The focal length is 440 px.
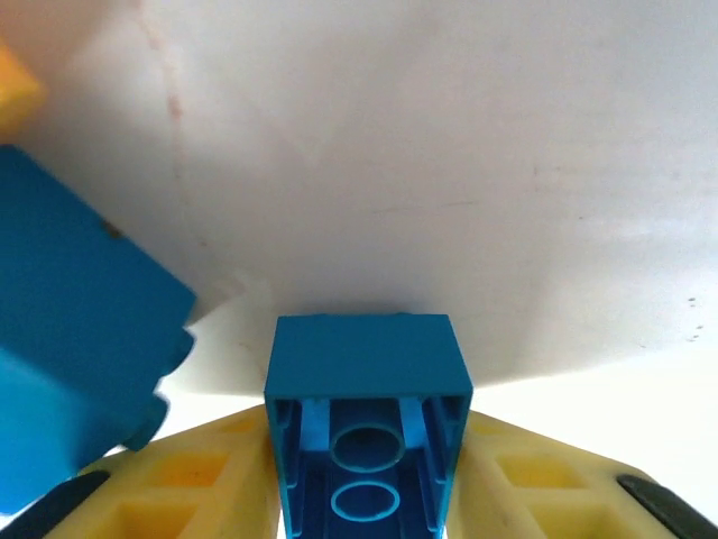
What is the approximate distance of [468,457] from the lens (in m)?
0.072

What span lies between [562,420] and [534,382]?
1.7cm

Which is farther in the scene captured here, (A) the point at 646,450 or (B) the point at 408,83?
(A) the point at 646,450

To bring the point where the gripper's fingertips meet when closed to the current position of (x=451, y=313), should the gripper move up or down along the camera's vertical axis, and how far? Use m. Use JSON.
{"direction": "up", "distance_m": 0.025}

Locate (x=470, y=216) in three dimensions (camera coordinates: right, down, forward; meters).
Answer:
(0.020, -0.009, 0.078)

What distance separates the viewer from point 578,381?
102mm

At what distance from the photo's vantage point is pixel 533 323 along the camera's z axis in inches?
3.62

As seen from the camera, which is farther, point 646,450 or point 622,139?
point 646,450

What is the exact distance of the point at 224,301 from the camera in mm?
85

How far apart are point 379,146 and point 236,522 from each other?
59 mm

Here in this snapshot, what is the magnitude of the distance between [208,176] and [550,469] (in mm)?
73

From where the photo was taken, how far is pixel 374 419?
7.4cm

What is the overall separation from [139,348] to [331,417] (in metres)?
0.034

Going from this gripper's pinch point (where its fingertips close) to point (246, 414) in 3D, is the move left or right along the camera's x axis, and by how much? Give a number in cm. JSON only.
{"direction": "left", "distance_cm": 2.3}

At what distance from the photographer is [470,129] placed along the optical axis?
70 mm

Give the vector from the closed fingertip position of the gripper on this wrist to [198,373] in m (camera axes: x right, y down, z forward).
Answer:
(-0.036, -0.011, 0.001)

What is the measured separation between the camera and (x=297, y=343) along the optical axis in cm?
7.5

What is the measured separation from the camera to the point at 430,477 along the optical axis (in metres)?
0.086

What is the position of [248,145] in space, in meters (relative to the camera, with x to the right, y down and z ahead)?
(-0.017, -0.020, 0.070)

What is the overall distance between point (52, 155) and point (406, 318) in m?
0.065

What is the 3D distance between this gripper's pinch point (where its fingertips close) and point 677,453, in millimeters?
91

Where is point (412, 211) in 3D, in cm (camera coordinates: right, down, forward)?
(1.0, -1.0, 7.7)

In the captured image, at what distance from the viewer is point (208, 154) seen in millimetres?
70

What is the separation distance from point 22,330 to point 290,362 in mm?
36

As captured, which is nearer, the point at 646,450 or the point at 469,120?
the point at 469,120
